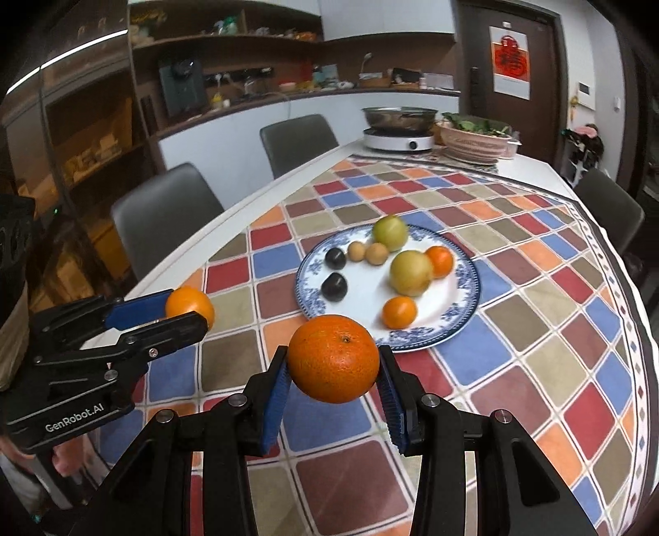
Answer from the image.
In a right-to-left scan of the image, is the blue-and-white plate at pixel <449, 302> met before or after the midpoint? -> before
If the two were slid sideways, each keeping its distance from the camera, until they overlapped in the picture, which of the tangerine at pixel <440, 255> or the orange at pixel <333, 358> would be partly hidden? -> the tangerine
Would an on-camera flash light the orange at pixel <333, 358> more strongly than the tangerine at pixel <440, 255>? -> yes
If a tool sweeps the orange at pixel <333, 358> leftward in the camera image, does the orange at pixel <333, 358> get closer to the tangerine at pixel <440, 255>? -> no
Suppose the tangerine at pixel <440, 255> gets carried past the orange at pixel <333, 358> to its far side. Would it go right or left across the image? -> left
